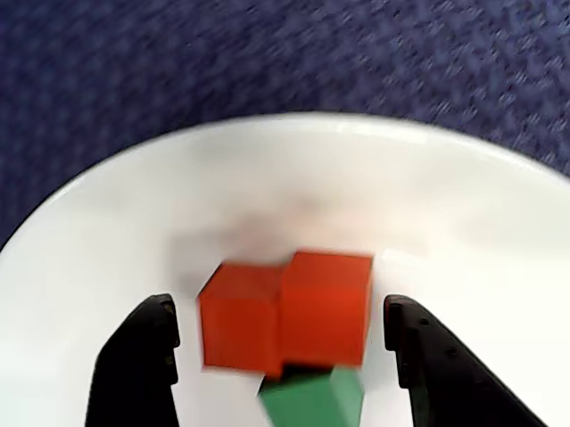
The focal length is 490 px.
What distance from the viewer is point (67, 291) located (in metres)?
0.14

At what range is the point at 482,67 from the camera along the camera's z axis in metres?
0.11

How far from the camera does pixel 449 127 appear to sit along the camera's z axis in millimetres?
119

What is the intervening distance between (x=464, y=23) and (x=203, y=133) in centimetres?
7.2

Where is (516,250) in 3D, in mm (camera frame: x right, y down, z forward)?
(59, 10, 115)

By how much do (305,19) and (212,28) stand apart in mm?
25

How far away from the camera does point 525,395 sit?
0.414ft

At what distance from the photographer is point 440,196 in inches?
4.57

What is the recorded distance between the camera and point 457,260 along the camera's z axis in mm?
120

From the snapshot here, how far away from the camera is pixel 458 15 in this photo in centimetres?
11.0

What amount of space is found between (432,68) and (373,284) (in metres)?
0.06

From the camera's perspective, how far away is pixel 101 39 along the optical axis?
13.0 centimetres

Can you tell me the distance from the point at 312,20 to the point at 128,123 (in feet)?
0.20

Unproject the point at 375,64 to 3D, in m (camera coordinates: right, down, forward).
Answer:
(0.023, -0.038, 0.118)

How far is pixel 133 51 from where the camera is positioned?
129 millimetres

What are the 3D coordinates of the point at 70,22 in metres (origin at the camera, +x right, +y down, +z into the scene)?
(-0.070, -0.060, 0.130)

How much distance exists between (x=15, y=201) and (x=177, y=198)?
0.243 ft
